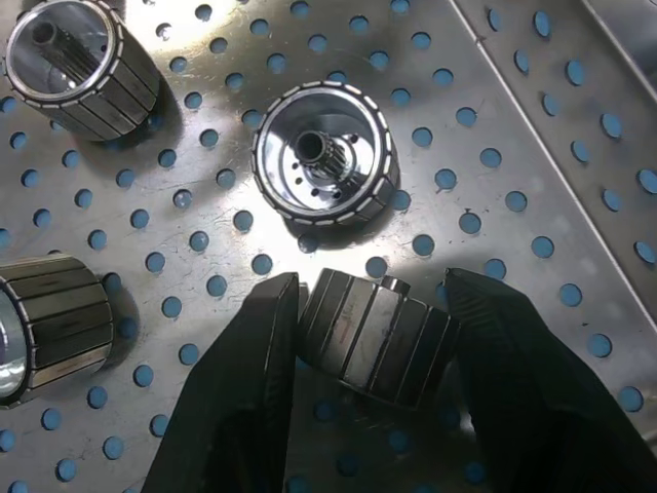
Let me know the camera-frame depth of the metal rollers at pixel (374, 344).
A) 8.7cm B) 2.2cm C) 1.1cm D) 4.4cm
A
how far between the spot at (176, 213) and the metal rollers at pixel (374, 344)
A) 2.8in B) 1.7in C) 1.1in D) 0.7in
A
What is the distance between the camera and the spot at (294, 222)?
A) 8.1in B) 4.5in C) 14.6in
B
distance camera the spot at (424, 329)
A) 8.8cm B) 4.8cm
A
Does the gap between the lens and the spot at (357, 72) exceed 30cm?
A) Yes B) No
B
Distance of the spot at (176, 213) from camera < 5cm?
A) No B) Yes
A
